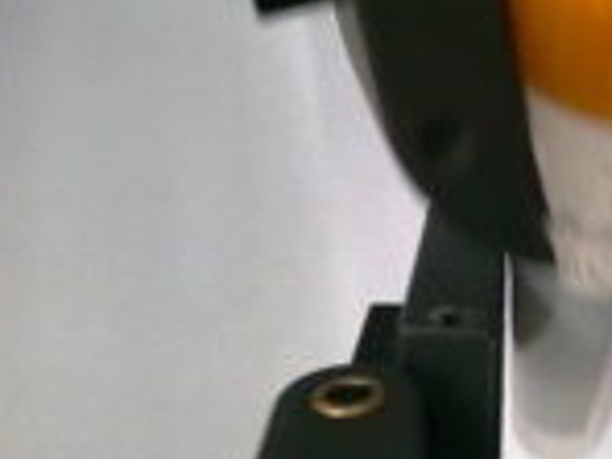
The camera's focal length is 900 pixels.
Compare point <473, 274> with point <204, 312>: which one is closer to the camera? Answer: point <473, 274>
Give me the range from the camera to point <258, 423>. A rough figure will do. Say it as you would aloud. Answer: twenty-two centimetres
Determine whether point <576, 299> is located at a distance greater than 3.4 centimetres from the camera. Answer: yes
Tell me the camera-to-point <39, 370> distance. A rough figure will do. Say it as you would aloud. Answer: twenty-four centimetres
